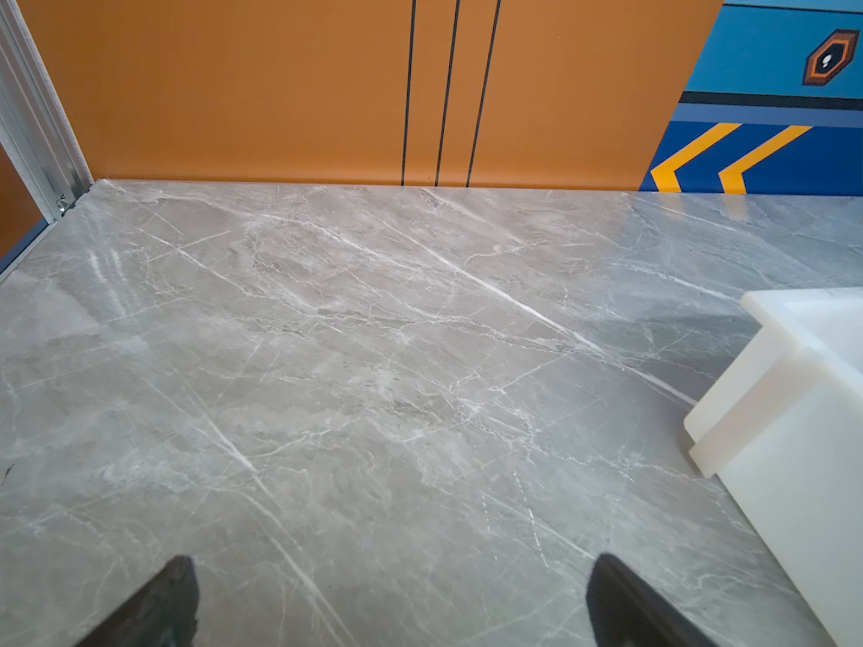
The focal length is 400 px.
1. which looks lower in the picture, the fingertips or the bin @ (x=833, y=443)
In the picture, the fingertips appear lower than the bin @ (x=833, y=443).
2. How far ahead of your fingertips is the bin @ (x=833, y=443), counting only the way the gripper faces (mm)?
I'd say 53 millimetres.
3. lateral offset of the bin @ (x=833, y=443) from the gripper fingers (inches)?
For the bin @ (x=833, y=443): 6.1 inches to the right.
